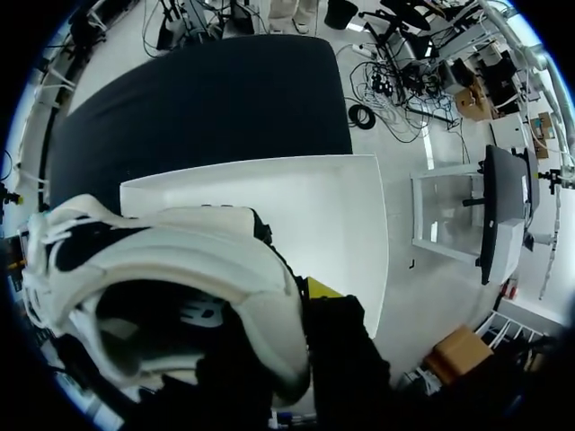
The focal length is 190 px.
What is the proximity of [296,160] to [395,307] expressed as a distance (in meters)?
1.671

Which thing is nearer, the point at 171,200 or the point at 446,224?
the point at 171,200

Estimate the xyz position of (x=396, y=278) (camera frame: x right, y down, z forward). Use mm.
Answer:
(842, 545, 1284)

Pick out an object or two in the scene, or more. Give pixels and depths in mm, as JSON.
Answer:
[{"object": "white box", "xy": [305, 198], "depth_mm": 364}]

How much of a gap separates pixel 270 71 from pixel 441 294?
2.295 m

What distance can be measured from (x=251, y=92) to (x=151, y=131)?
0.248 meters

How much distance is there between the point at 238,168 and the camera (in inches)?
9.76

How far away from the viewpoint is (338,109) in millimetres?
364

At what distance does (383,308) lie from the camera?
129.4cm

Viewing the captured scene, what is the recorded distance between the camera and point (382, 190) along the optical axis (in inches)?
9.18

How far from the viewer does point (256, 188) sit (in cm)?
35.2

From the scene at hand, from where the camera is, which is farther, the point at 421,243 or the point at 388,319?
the point at 388,319

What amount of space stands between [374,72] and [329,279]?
157.9cm

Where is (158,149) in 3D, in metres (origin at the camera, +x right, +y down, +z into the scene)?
(-0.293, -0.136, 0.325)

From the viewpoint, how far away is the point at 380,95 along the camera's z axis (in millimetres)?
1145

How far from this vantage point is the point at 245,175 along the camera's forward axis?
336mm

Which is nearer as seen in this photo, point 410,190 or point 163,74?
point 163,74

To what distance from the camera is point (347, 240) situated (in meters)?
0.367
